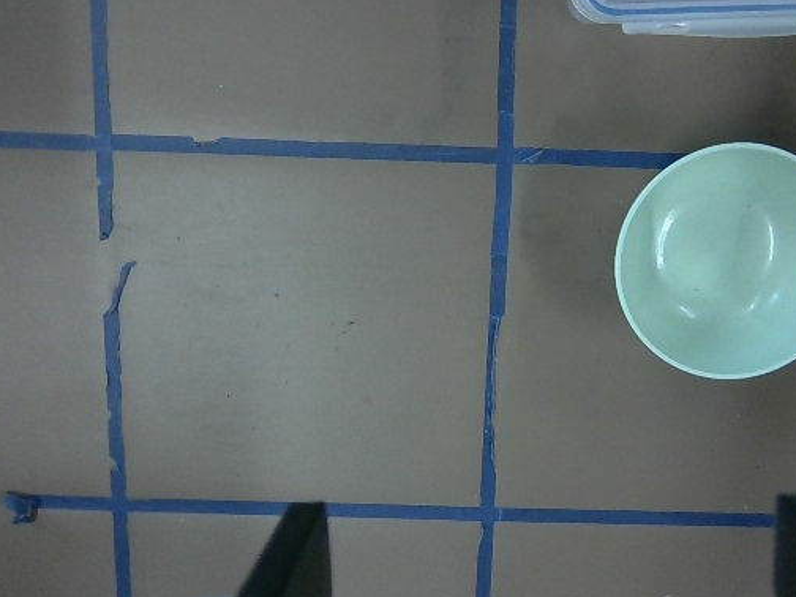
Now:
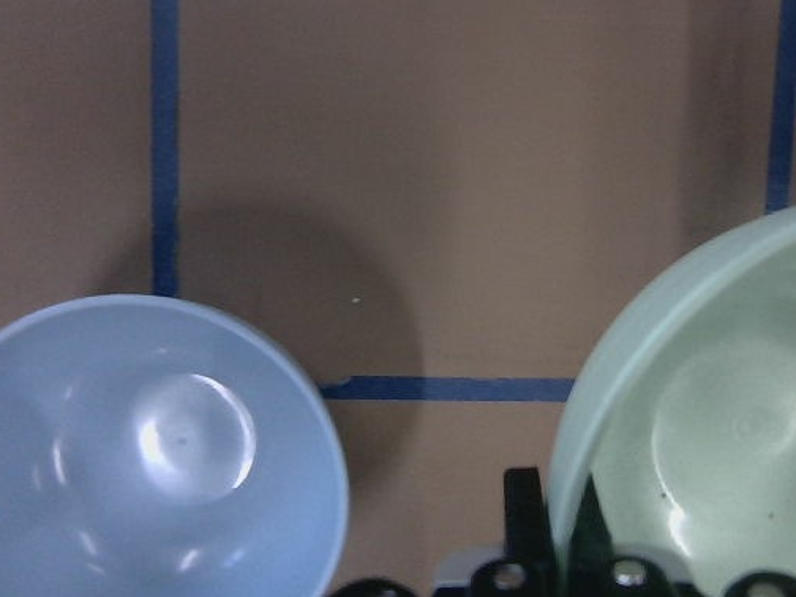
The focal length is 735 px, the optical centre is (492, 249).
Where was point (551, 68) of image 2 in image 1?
out of view
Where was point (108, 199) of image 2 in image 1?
[63, 19]
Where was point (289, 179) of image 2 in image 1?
[176, 5]
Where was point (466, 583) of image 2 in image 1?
on the gripper
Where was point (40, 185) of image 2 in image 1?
[22, 10]
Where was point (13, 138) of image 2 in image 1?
out of view
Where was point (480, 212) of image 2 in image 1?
[302, 27]
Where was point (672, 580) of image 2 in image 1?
on the gripper
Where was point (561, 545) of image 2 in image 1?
on the gripper
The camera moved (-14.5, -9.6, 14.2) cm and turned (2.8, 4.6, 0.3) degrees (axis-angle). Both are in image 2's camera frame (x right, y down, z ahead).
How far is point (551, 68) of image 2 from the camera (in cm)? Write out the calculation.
Match in image 1: out of view, so can't triangulate
Estimated depth ≈ 29.0 cm
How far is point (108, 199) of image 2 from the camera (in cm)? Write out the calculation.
Match in image 1: (63, 19)
Lens distortion: small
Corrected for the turn = (63, 19) rotated by (-2.8, -4.6, -0.3) degrees = (-14, 50)
Disparity in y = 50 - 199 = -149 px
Pixels from centre = 50 - 249 = -199 px
Depth = (focal length * move down - pixels from centre * move ahead) / disparity = (735 * (-9.6) - (-199) * 14.2) / (-149) = (-7056 - (-2825.8)) / (-149) = -4230.2 / (-149) = 28.4 cm
